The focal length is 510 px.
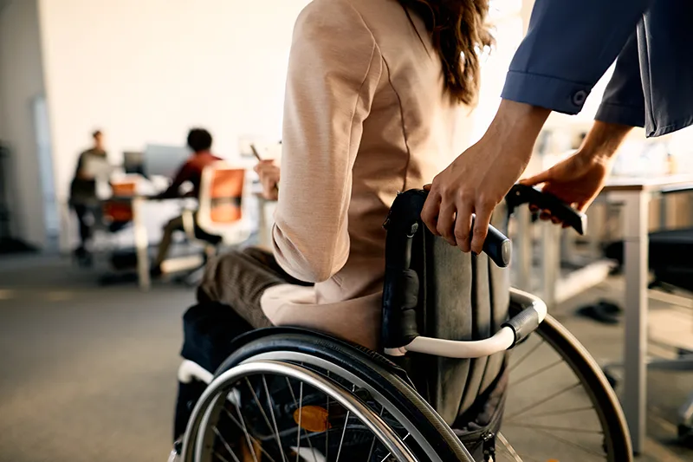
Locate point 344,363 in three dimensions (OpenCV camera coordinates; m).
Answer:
(0.00, 0.17, 0.66)

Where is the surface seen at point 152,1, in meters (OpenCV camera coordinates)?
(-2.42, -2.87, 6.41)

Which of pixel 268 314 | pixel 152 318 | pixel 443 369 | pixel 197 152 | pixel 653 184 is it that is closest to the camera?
pixel 443 369

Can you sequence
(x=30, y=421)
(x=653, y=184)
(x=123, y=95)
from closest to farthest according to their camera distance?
(x=653, y=184)
(x=30, y=421)
(x=123, y=95)

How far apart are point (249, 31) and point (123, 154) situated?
259 centimetres

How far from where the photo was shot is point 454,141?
0.80 metres

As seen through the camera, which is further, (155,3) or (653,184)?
(155,3)

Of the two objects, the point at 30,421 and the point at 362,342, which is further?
the point at 30,421

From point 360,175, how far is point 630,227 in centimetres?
100

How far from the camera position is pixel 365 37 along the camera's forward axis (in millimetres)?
633

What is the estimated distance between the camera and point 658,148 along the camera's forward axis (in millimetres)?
2367

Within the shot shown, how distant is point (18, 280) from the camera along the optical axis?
172 inches

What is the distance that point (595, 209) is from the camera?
13.5 ft

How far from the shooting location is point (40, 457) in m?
1.49

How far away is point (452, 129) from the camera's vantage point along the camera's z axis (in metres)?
0.79

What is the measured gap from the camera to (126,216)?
16.5 ft

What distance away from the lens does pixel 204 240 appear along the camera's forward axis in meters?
3.73

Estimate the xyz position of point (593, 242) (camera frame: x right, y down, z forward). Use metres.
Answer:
(2.12, 0.10, 4.39)

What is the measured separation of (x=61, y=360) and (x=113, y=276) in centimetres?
205

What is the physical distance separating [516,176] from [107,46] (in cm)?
676

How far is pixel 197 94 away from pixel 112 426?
18.6ft

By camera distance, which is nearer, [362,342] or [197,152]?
[362,342]

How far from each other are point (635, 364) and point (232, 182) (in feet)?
9.65
